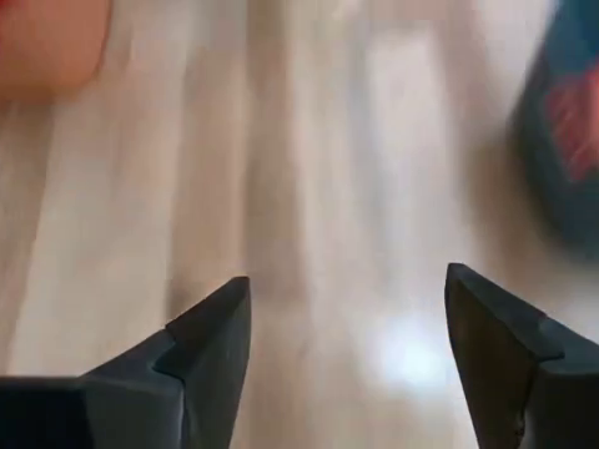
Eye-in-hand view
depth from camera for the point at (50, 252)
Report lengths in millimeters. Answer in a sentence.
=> The point at (50, 252) is at a depth of 248 millimetres.
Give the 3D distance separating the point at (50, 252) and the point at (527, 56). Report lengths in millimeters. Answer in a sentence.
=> The point at (50, 252) and the point at (527, 56) are 342 millimetres apart.
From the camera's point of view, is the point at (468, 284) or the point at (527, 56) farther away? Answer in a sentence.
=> Of the point at (527, 56) and the point at (468, 284), the more distant from the viewpoint is the point at (527, 56).
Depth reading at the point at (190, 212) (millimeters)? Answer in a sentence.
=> The camera is separated from the point at (190, 212) by 253 millimetres.
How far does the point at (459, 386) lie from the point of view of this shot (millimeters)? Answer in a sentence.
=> The distance from the camera to the point at (459, 386) is 203 millimetres.
